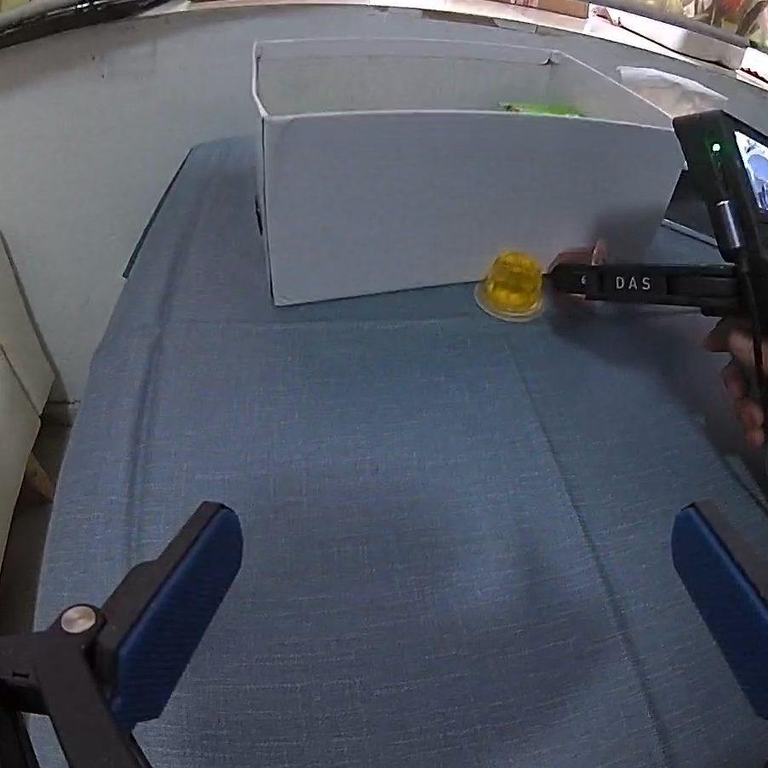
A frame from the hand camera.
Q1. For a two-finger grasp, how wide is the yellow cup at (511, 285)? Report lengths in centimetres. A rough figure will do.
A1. ~4 centimetres.

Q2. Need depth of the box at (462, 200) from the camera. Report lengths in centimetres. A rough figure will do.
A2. ~30 centimetres.

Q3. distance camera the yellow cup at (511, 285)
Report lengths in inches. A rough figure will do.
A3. ~13 inches.

